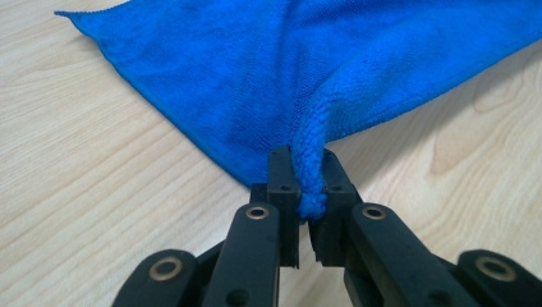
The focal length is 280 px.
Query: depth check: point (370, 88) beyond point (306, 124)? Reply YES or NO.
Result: YES
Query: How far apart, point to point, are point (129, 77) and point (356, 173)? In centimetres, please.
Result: 16 cm
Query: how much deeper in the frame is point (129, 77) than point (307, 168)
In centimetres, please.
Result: 9 cm
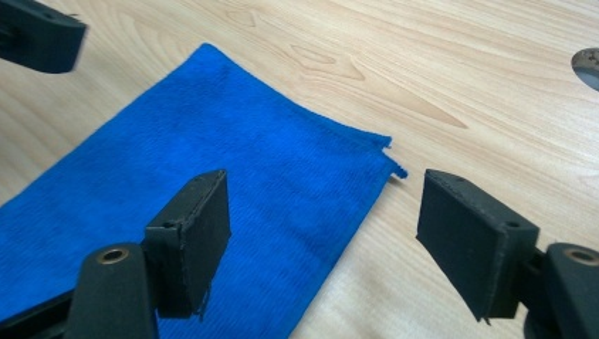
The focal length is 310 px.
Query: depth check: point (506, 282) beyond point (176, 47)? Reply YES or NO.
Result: NO
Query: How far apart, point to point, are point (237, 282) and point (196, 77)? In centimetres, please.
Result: 13 cm
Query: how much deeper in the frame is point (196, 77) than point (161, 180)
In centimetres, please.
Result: 3 cm
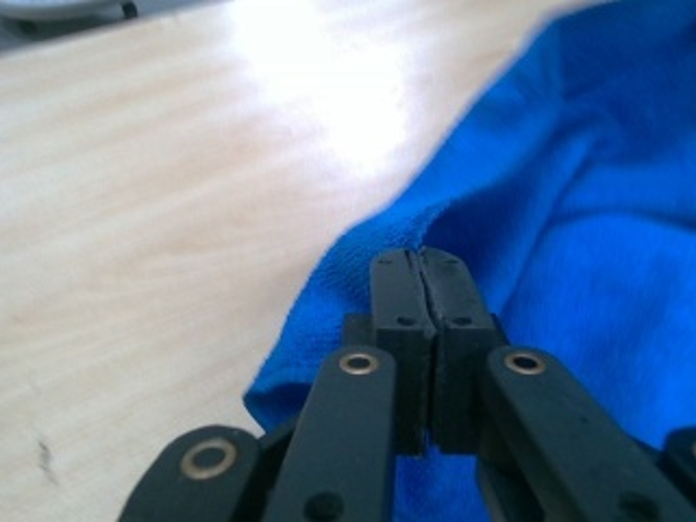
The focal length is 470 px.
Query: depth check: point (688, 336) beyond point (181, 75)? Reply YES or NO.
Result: NO
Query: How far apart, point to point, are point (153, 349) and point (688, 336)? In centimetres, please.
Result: 19 cm
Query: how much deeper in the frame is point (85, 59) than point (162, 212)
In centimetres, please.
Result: 10 cm
